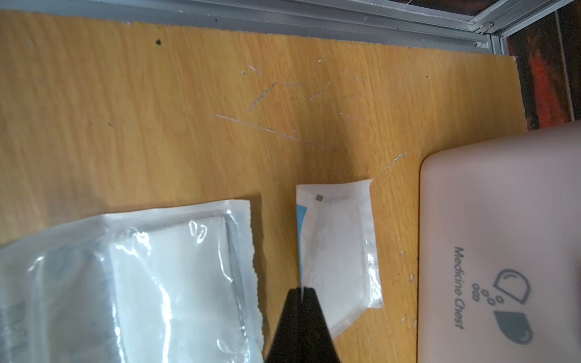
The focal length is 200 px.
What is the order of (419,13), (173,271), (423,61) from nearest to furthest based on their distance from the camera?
(173,271)
(423,61)
(419,13)

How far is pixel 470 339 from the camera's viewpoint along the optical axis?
146 millimetres

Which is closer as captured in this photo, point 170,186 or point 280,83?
point 170,186

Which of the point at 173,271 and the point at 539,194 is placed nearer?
the point at 173,271

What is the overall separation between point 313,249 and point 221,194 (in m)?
0.070

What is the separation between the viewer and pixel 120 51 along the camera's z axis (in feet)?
0.349

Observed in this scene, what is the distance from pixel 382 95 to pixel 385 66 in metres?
0.028

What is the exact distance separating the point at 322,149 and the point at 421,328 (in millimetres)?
171

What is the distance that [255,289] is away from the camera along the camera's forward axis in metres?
0.121

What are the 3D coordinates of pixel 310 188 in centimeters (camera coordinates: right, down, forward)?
(1.0, 0.3, 14.6)

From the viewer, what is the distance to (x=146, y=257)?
0.098 metres

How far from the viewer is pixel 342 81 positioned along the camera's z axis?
168mm

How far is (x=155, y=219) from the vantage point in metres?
0.104

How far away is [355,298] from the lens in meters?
0.155

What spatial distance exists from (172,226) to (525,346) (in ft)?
0.705

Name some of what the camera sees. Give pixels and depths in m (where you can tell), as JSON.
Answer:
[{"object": "pink kit", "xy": [503, 235], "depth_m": 0.136}, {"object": "wooden table", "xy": [157, 109], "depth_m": 0.111}, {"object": "small gauze packet", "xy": [339, 251], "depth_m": 0.151}, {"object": "larger clear-wrapped gauze packet", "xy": [157, 267]}]

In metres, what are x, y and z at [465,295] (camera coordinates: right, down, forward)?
(0.125, 0.078, 0.152)

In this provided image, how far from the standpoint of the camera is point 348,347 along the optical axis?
0.151 m
